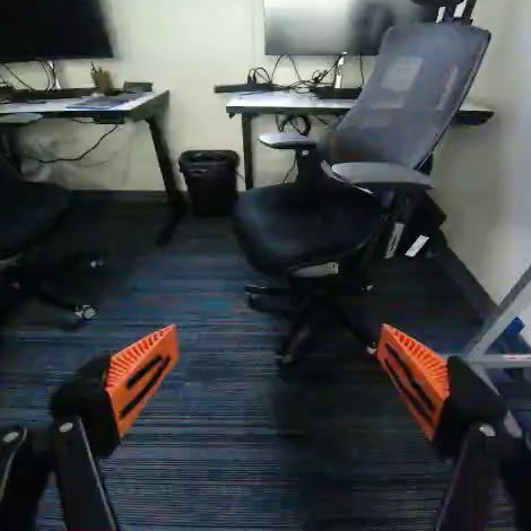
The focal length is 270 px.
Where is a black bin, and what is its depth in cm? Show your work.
Position in the image: (208, 170)
Endpoints: (209, 150), (209, 216)
Size in the image = 216 - 150 = 66 px
Actual size ≈ 43.2 cm
Distance = focal length × actual size / size in the image = 270 × 43.2 / 66 = 176.7 cm
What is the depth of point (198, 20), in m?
1.419
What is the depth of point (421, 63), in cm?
69.3
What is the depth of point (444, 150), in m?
1.582
